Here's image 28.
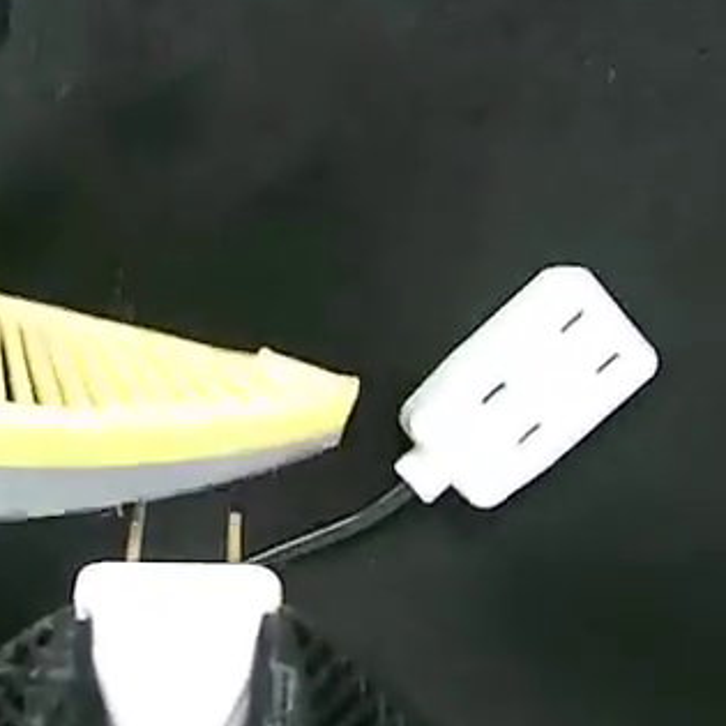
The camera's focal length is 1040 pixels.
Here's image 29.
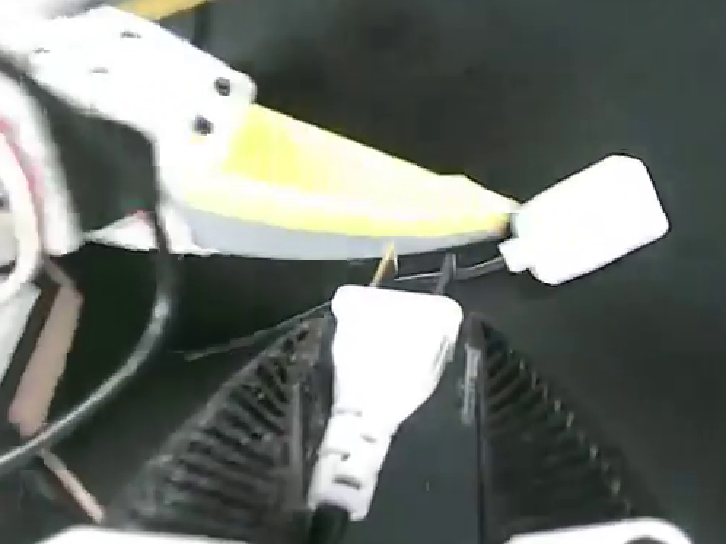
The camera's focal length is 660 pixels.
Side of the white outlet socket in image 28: right.
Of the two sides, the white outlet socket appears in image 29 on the right.
